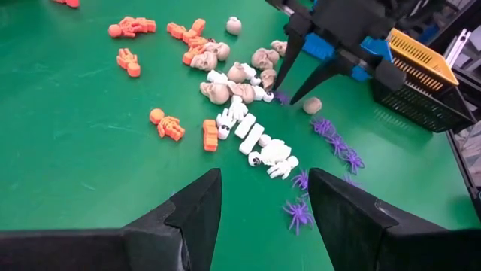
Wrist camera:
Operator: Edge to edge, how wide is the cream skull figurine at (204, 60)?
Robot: 2.6 centimeters.
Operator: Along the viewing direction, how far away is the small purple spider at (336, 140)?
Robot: 30.8 centimeters.
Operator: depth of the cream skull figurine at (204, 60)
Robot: 26.2 centimeters.
